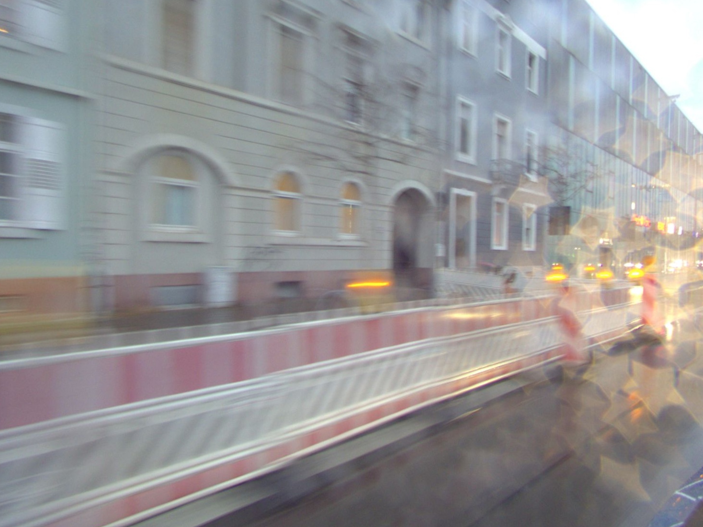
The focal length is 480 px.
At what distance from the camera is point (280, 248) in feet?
41.8

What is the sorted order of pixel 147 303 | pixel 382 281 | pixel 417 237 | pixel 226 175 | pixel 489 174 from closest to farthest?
pixel 147 303
pixel 226 175
pixel 382 281
pixel 417 237
pixel 489 174

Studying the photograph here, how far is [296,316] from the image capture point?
910 cm

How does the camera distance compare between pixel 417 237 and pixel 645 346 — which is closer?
pixel 645 346

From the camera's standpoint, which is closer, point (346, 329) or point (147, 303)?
point (346, 329)

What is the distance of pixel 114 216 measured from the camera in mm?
9484

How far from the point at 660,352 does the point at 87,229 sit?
1172 centimetres

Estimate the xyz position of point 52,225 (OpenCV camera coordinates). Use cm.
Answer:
(-568, -70, 858)

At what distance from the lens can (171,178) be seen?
10754 mm

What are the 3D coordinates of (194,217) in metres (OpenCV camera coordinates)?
(-3.81, -1.07, 11.22)

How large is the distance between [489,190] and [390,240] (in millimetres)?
5156

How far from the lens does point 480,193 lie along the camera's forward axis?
21.1 meters

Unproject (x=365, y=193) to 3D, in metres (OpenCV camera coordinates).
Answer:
(0.42, -2.19, 15.43)

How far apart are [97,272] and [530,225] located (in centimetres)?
2172

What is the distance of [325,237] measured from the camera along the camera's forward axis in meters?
14.0

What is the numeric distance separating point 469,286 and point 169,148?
8.85 metres

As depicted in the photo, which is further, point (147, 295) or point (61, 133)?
point (147, 295)

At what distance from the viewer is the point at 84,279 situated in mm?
9018

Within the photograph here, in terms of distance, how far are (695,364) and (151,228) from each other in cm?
1135

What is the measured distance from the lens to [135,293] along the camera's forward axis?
9952 mm

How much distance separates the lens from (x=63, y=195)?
8.72 meters

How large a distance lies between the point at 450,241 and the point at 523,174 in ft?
20.3

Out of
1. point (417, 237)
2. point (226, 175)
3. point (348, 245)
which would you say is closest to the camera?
point (226, 175)
